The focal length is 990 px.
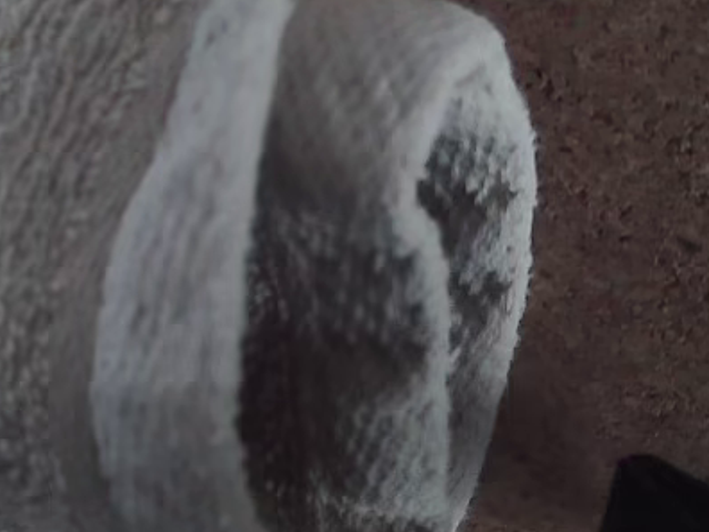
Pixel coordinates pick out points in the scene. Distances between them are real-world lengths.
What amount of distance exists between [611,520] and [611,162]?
38 millimetres

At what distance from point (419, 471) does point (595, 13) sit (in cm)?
5.0

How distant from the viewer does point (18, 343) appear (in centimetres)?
9.4

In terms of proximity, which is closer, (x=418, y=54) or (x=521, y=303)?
(x=418, y=54)

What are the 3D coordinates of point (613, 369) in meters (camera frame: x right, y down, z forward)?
(0.029, 0.011, 0.105)

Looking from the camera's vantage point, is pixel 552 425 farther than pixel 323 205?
Yes

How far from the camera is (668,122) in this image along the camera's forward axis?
0.096m

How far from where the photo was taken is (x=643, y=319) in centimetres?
10.2

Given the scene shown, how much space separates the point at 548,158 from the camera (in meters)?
0.102

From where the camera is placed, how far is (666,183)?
9.7 centimetres

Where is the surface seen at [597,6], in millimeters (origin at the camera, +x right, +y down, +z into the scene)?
(25, -26, 95)

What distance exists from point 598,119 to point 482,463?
4.1 cm

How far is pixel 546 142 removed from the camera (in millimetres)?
101

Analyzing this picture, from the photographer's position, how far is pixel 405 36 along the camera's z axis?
0.086m

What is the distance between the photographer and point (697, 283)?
0.324 feet

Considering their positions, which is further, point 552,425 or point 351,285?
point 552,425

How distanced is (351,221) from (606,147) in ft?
0.100

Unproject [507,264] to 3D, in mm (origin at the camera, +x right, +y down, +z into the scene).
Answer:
(16, 0, 102)

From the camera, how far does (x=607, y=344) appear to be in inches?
4.12

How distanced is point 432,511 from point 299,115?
4.5 centimetres
